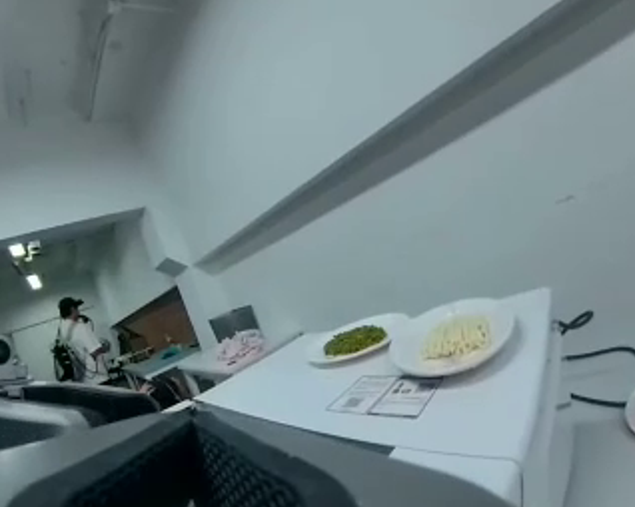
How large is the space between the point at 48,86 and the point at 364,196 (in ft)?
8.802

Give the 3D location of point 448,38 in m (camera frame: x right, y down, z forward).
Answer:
(0.481, -0.696, 0.934)

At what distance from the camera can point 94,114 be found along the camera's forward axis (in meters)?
2.137

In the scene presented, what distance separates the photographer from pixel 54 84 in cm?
172.9

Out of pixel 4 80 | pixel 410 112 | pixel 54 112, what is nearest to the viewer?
pixel 410 112

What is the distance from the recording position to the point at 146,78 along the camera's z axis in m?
2.058

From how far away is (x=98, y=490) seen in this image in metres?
0.043

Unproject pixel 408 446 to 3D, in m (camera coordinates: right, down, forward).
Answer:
(0.068, 0.125, 0.189)

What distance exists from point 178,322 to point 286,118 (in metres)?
2.630

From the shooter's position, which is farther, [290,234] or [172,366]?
[172,366]

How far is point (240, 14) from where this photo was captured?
4.471 ft

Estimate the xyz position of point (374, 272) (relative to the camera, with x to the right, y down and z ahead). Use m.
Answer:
(0.282, 0.092, 1.560)

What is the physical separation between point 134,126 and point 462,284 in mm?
2888

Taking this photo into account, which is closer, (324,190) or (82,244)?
(324,190)

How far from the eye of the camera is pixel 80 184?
1949 millimetres

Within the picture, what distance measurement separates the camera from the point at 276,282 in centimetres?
203.4

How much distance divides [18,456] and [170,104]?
2.474 meters

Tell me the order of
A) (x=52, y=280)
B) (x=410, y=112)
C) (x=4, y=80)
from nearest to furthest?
1. (x=410, y=112)
2. (x=4, y=80)
3. (x=52, y=280)

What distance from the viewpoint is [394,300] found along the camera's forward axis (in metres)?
1.531

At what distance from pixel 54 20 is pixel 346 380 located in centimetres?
265.3

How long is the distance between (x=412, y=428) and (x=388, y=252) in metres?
1.313

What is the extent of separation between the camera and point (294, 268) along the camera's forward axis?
1.896 metres
